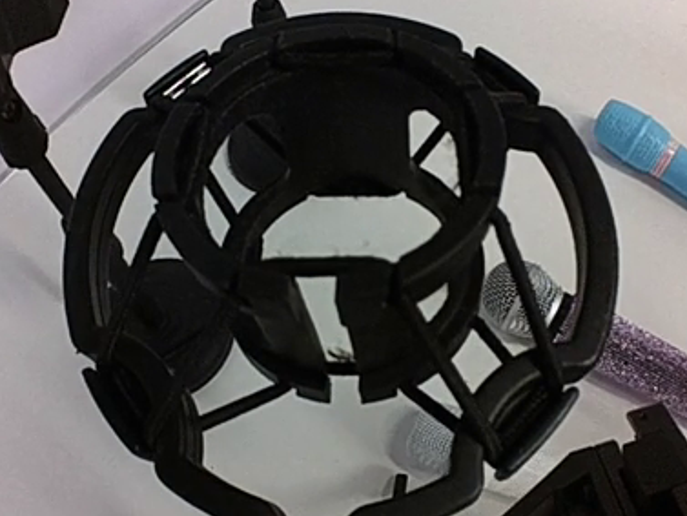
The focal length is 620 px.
What's the distance from my viewpoint to the spot at pixel (299, 473)? Roughly is fine. Tell me briefly. Answer: It's roughly 15 in from the lens.
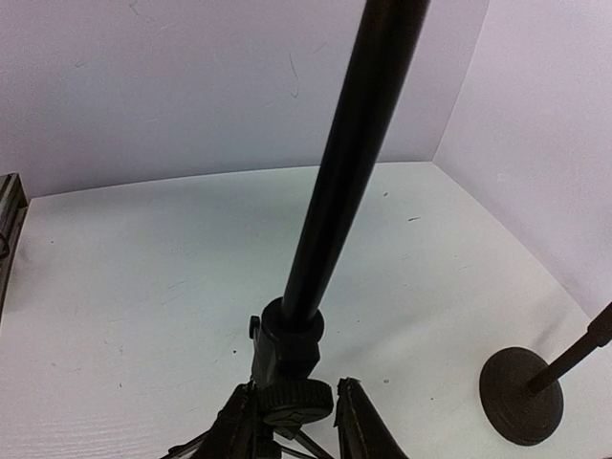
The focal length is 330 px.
What's the distance from my viewpoint to the spot at pixel (426, 229)? Roughly is fine. Tell me briefly. Answer: It's roughly 17 in from the lens.
